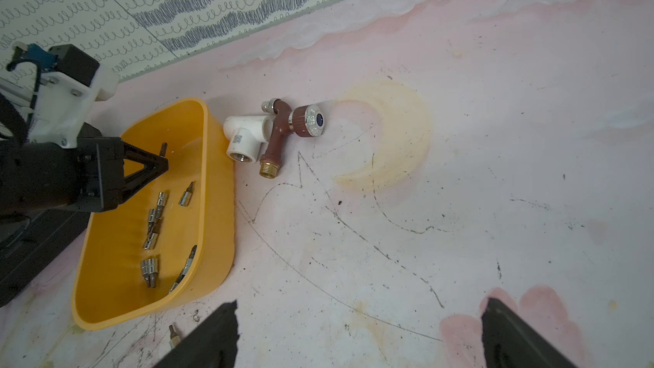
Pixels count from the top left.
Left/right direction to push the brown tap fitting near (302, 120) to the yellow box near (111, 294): left.
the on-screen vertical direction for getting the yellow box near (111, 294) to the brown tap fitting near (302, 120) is up
